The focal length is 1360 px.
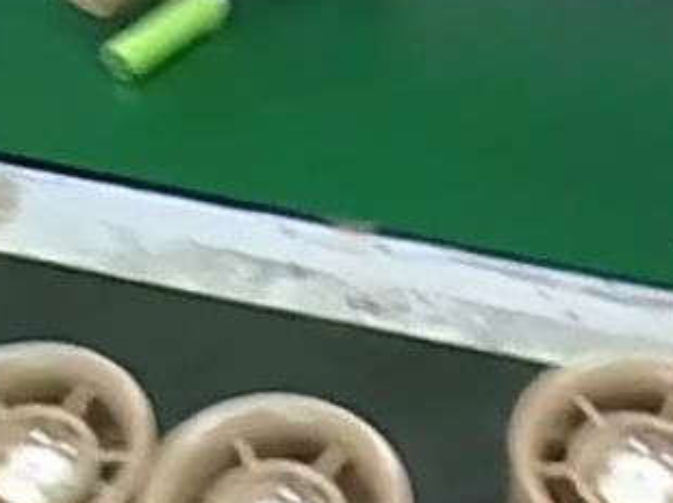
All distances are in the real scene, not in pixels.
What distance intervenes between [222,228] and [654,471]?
17.5 centimetres

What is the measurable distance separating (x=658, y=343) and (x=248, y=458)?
143mm

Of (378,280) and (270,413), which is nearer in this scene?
(270,413)

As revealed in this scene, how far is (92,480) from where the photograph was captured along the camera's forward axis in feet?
1.021

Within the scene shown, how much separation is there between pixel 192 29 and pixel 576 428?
9.77 inches

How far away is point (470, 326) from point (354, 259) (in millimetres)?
44

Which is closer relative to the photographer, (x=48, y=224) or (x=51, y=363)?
(x=51, y=363)

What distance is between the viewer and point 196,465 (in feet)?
0.975

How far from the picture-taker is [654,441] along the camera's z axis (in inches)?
12.29

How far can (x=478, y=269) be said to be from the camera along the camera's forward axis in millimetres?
415

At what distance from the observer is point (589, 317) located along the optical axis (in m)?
0.400

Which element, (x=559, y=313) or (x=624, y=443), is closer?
(x=624, y=443)

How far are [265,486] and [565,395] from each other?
72mm

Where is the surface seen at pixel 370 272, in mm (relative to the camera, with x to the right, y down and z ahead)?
(10, 6, 415)

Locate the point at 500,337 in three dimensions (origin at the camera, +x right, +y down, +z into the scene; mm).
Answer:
(48, 25, 393)

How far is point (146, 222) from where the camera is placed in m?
0.437

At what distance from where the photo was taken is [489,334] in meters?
0.394

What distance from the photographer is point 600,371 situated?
318mm

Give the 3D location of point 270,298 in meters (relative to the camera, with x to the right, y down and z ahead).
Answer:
(-0.020, 0.014, 0.412)

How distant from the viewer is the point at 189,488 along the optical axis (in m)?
0.297
